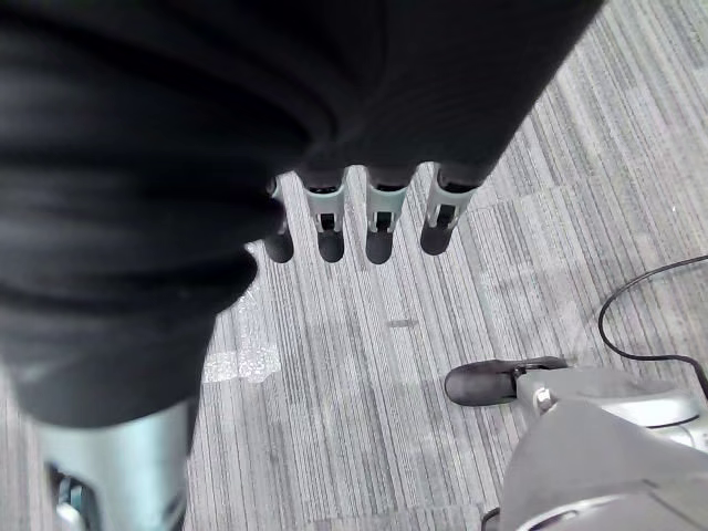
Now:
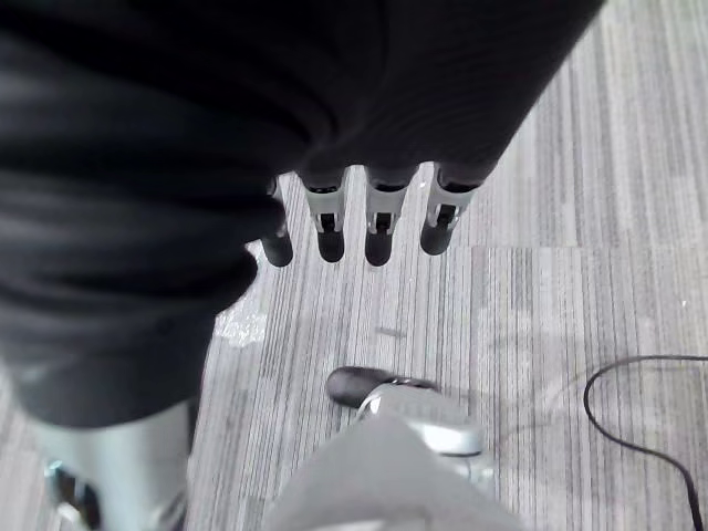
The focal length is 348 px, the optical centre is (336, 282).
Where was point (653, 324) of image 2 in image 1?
[650, 238]
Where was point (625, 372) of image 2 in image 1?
[638, 291]
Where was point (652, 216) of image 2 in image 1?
[617, 134]
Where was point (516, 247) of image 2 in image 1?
[496, 204]
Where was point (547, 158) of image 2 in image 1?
hidden
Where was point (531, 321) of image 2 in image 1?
[533, 270]
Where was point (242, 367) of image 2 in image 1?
[268, 401]
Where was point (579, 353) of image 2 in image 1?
[588, 287]
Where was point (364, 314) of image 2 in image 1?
[371, 313]
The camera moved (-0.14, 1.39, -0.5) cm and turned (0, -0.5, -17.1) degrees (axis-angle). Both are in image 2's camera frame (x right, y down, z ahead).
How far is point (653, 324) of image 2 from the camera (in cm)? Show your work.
Match in image 1: (650, 238)
Lens distortion: small
Without the rotation = (650, 238) rotated by (0, 0.5, 17.1) degrees = (655, 333)
Shift in y = 333 - 324 = 9 px, too small to triangulate
Depth by eye ~ 56.3 cm
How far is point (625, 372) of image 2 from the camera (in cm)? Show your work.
Match in image 1: (638, 291)
Lens distortion: small
Without the rotation = (638, 291) rotated by (0, 0.5, 17.1) degrees = (627, 381)
Shift in y = 381 - 372 = 9 px, too small to triangulate
Depth by eye ~ 55.6 cm
